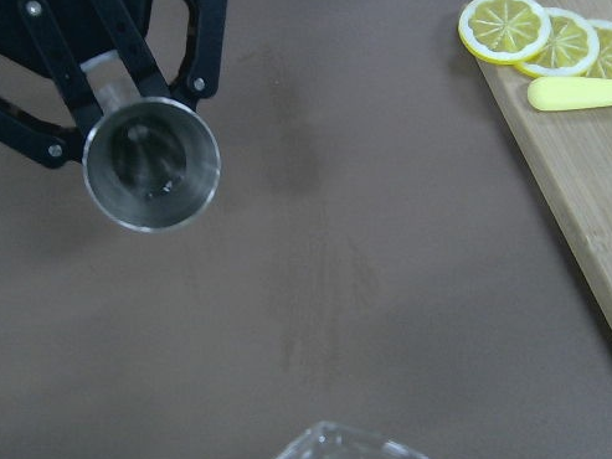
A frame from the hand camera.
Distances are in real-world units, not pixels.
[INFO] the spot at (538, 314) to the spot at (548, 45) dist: 18cm.
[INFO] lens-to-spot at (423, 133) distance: 38cm.
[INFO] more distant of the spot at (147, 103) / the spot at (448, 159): The spot at (448, 159).
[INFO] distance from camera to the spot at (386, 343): 33cm.
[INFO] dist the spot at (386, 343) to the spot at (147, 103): 20cm.
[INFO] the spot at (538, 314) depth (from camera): 34cm.
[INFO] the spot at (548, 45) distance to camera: 38cm.
